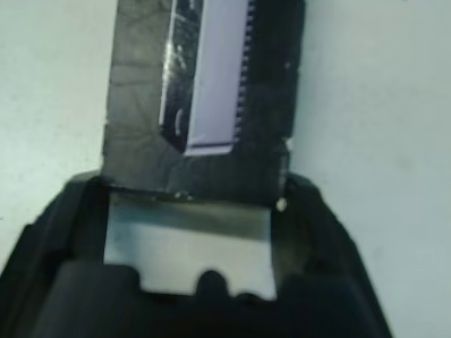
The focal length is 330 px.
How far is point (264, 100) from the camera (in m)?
0.096
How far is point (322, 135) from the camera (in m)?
0.135
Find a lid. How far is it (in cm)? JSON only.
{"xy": [206, 48], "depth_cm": 9.8}
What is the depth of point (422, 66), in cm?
14.3
